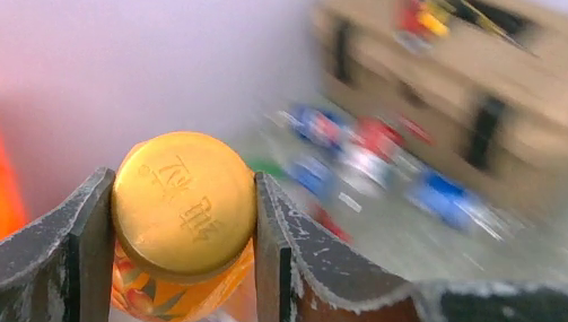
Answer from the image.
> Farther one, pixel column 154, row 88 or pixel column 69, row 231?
pixel column 154, row 88
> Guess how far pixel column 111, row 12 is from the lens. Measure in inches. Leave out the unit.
24.7
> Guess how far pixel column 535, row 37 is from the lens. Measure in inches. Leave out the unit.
27.7
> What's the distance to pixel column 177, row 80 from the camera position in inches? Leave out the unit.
29.7
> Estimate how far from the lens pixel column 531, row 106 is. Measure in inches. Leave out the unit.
24.3
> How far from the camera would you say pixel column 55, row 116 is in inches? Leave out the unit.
26.2
